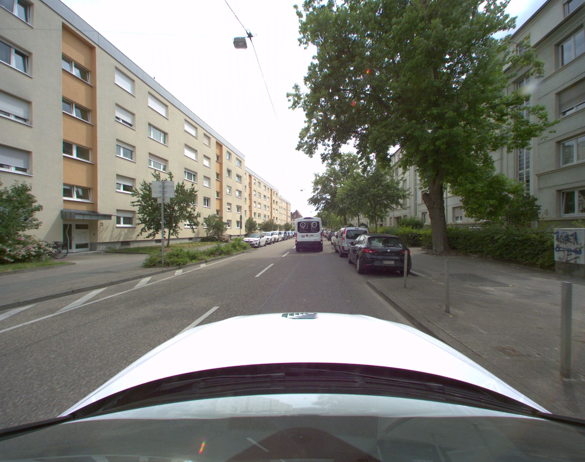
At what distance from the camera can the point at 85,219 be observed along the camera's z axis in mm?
14635

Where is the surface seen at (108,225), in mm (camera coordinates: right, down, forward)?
(-14178, -327, 16469)

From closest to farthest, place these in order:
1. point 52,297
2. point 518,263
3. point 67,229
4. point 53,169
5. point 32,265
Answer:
point 52,297
point 518,263
point 32,265
point 53,169
point 67,229

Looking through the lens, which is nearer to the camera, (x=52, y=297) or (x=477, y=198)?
(x=52, y=297)

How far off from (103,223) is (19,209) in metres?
5.94

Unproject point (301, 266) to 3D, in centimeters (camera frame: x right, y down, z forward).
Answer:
(19, 149, 895)

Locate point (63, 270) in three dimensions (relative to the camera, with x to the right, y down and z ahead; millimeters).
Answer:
(-9485, 1628, 8922)

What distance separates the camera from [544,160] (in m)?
14.4

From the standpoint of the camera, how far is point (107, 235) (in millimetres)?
16491

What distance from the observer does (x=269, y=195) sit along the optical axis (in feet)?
223

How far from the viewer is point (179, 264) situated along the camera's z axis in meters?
10.2

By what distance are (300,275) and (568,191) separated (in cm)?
1831

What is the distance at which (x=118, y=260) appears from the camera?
39.7ft

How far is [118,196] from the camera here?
56.9ft

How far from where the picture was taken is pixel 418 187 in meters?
13.5

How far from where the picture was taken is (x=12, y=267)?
28.3 feet

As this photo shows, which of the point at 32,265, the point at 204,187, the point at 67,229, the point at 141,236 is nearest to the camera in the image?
the point at 32,265

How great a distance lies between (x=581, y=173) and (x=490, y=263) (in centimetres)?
1042

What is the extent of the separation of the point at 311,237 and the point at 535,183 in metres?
15.9

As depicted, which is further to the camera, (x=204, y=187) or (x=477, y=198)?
(x=204, y=187)

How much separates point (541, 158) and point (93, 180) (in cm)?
3092

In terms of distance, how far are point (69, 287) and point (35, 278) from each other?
2.59 metres

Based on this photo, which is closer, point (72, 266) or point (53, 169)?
point (72, 266)
